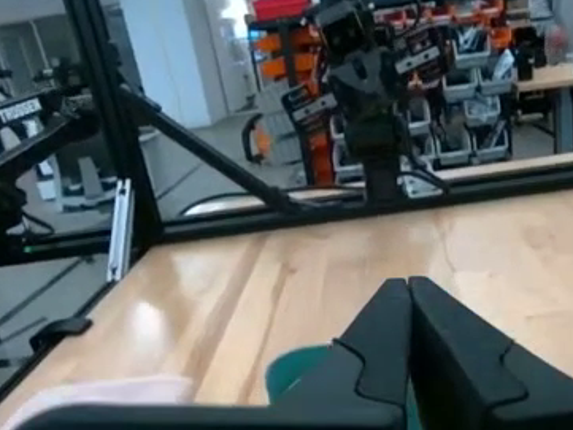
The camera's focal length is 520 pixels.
Identify the one closer to the camera: the spot at <11, 340> or the spot at <161, 48>. The spot at <11, 340>
Depth estimate for the spot at <310, 153>, please. Report lengths in cm. Roughly is fine. Write numbers in words. Two hundred sixty-three centimetres
Distance, the spot at <432, 391> to the spot at <546, 335>, in cm? Roughly is fine. Write numbers in words. Thirty-eight centimetres
Relative to the camera, is the spot at <546, 335> nearer than the spot at <392, 256>? True or false? True
How far from the camera would you say the spot at <432, 391> is, in cm? Roughly is fine. Write numbers in words. Eight centimetres
